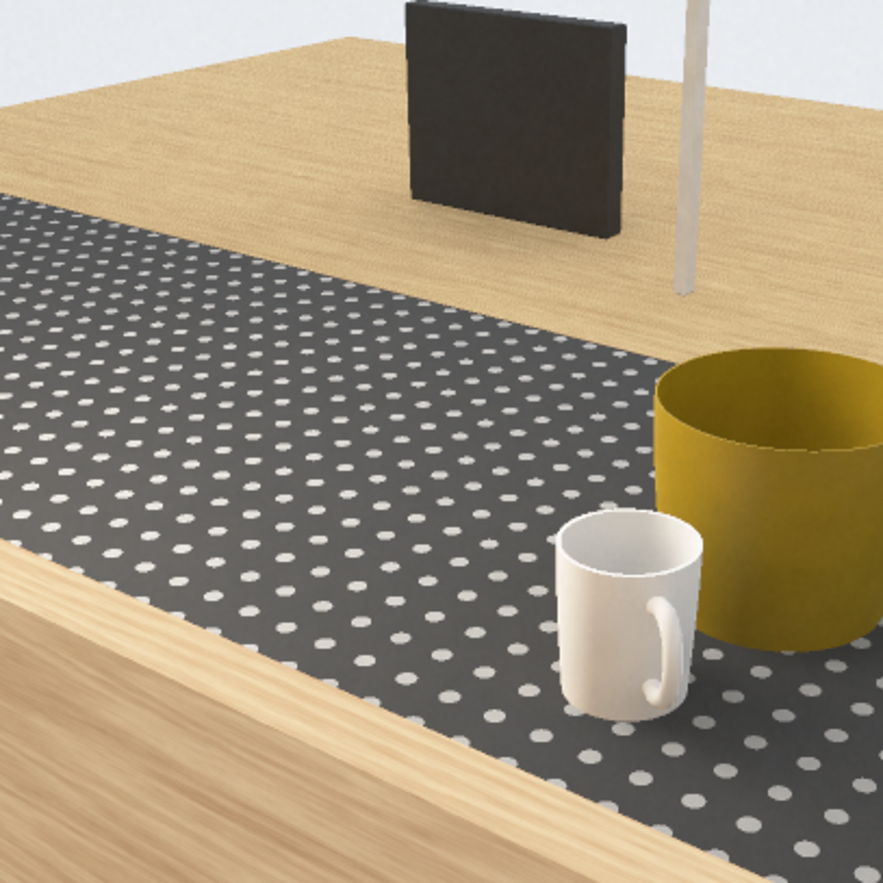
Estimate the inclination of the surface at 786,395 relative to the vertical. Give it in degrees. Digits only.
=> 3
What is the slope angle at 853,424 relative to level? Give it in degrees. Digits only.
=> 86
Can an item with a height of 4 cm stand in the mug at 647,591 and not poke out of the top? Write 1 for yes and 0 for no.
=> 1
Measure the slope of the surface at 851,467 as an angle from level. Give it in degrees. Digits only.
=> 89
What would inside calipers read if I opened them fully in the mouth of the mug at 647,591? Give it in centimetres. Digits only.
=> 7
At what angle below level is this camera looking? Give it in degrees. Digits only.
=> 24
